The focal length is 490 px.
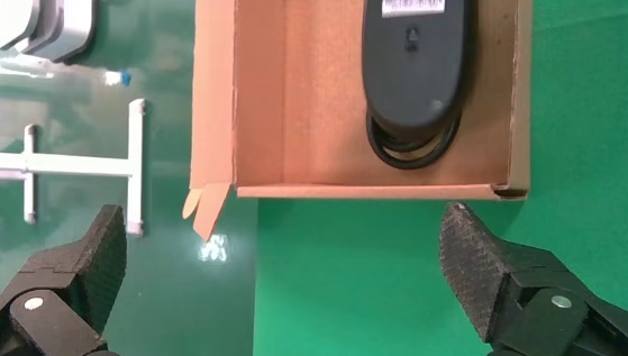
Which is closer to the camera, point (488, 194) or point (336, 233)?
point (488, 194)

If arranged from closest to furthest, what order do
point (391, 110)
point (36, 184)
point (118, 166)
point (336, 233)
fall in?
point (391, 110)
point (336, 233)
point (118, 166)
point (36, 184)

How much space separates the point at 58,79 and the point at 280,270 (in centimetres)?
232.7

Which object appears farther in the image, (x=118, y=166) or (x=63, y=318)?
(x=118, y=166)

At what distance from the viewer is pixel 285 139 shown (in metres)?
0.383

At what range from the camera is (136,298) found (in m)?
1.843

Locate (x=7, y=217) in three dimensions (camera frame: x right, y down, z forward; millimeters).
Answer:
(-1716, 218, 2533)

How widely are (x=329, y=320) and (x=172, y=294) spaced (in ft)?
4.861

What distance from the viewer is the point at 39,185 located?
230.9cm

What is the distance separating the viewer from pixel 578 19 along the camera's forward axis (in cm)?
26.9

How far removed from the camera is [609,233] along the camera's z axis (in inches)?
10.17

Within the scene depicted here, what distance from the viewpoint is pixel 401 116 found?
0.278 meters

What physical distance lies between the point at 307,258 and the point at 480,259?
9.77 inches

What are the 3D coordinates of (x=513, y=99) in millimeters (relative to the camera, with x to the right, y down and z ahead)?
(100, -40, 263)

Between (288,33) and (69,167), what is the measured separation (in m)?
1.466

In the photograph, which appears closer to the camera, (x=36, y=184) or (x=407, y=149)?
(x=407, y=149)

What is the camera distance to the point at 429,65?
269mm

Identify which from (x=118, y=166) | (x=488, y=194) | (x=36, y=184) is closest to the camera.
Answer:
(x=488, y=194)

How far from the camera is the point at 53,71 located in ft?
7.609

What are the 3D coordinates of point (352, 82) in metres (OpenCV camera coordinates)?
(0.025, -0.067, 0.351)

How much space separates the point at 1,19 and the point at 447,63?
7.234 ft

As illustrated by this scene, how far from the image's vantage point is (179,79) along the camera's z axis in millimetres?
1723

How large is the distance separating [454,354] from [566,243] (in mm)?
93
